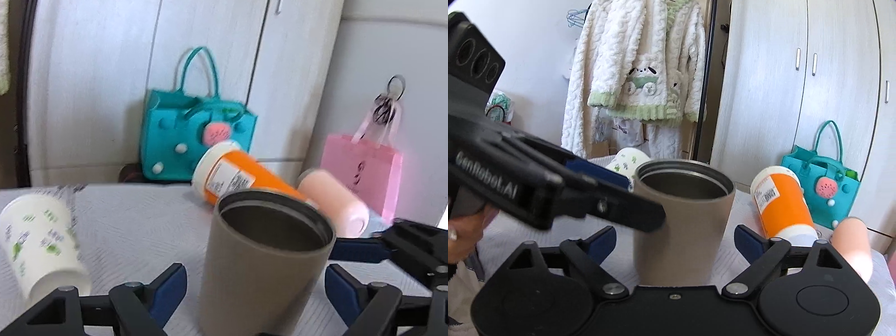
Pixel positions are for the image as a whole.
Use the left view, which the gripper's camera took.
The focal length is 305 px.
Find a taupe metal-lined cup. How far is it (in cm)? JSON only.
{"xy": [261, 268], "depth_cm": 15.3}
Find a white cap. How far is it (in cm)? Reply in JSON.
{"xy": [206, 166], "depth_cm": 34.6}
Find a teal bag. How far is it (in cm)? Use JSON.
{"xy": [195, 138], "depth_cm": 75.1}
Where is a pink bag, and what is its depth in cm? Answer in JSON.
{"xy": [363, 171], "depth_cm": 94.2}
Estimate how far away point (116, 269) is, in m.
0.243
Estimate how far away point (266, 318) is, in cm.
16.9
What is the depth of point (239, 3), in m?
0.812
